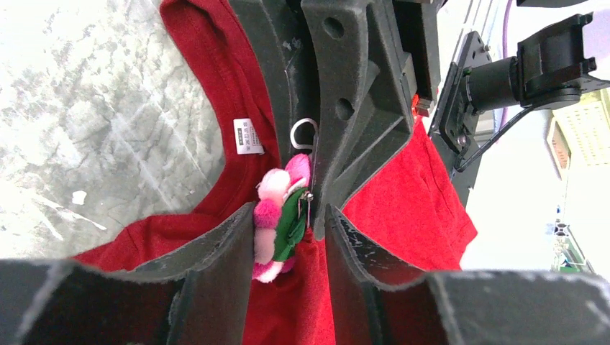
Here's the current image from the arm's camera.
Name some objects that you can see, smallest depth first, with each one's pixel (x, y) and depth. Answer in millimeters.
- red cloth: [411, 207]; 337 mm
- yellow plastic basket: [585, 126]; 685 mm

